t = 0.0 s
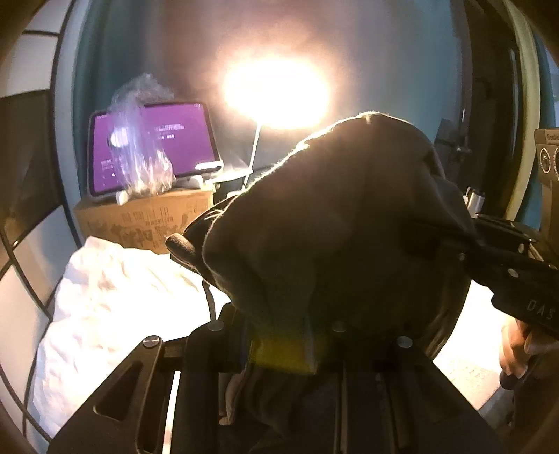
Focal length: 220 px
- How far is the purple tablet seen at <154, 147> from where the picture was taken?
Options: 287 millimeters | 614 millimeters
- 287 millimeters
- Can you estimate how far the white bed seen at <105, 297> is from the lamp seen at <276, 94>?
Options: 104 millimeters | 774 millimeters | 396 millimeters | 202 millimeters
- 396 millimeters
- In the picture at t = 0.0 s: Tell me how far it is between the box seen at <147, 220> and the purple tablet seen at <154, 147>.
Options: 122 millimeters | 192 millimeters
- 122 millimeters
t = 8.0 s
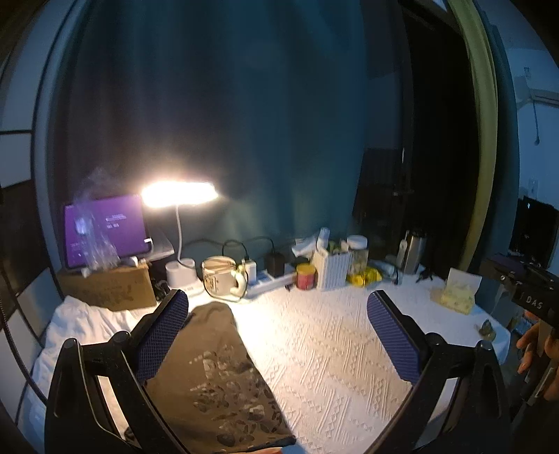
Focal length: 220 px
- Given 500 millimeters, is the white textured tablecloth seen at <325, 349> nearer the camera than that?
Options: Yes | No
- Yes
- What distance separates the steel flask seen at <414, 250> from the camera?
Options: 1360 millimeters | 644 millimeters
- 644 millimeters
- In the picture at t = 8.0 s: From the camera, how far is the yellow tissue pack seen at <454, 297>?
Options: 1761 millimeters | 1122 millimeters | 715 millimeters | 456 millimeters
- 456 millimeters
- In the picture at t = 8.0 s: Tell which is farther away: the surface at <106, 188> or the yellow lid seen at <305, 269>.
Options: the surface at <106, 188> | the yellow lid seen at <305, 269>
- the yellow lid seen at <305, 269>
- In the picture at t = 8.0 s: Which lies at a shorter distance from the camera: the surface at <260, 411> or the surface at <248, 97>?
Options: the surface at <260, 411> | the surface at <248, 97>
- the surface at <260, 411>
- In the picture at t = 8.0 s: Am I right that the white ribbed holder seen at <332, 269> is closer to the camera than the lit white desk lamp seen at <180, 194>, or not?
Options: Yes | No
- No
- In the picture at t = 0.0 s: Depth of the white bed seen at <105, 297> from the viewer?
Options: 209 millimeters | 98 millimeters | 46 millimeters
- 209 millimeters
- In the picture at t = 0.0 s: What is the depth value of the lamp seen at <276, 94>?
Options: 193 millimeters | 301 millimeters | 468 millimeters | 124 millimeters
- 301 millimeters
